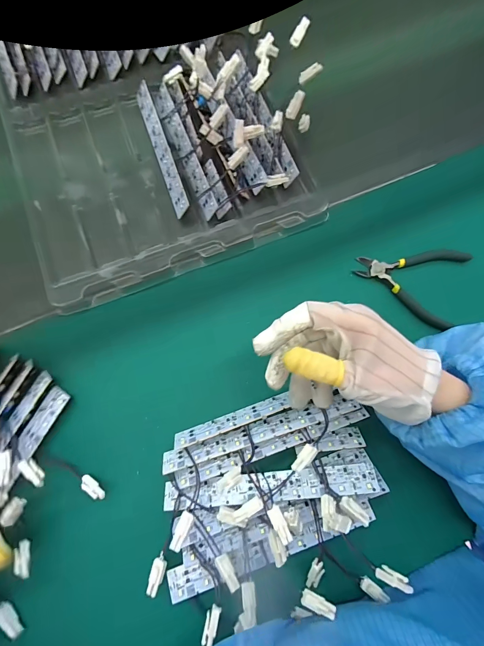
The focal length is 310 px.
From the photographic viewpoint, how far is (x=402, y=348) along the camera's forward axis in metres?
0.215

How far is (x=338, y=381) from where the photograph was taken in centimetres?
21.0

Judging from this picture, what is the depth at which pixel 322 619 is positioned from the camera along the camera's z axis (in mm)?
227

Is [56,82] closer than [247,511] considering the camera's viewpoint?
No

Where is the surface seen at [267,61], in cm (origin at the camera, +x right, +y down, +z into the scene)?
(2.9, -30.2, 35.8)

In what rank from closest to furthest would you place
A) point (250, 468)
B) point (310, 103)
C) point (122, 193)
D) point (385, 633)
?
point (385, 633) → point (250, 468) → point (122, 193) → point (310, 103)

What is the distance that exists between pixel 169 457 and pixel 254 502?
0.090 m

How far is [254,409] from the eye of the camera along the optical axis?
30.3 cm

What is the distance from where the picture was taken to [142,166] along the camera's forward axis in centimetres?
37.4

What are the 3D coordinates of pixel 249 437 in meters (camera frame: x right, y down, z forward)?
(0.007, 0.107, 0.290)

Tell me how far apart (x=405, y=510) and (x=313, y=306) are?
22.6cm

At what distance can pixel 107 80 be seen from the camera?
40.5 centimetres

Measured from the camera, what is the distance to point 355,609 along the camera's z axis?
0.241 metres

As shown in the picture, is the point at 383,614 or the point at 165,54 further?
the point at 165,54

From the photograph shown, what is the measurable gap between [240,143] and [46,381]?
31.2cm

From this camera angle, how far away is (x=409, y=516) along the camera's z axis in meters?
0.292

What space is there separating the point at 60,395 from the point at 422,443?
323 mm

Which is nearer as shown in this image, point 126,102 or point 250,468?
point 250,468

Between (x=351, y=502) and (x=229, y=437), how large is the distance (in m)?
0.118

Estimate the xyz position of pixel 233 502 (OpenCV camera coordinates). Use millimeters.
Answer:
(-7, 162, 280)

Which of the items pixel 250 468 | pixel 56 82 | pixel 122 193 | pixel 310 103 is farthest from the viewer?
pixel 310 103

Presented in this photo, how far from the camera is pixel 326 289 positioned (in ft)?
1.172

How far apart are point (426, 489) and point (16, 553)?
367 millimetres
